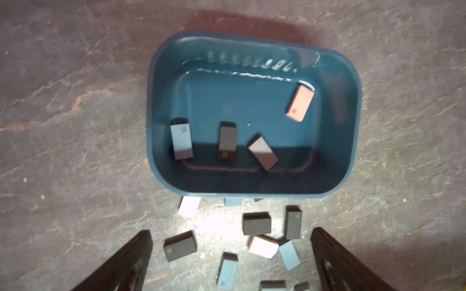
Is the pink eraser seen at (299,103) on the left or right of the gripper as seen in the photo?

right

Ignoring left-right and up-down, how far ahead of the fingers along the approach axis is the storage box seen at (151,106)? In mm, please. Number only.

103

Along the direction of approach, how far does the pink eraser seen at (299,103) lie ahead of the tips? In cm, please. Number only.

17.9

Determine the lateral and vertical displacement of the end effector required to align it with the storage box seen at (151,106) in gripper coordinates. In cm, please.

left: 8.1 / up: 4.6

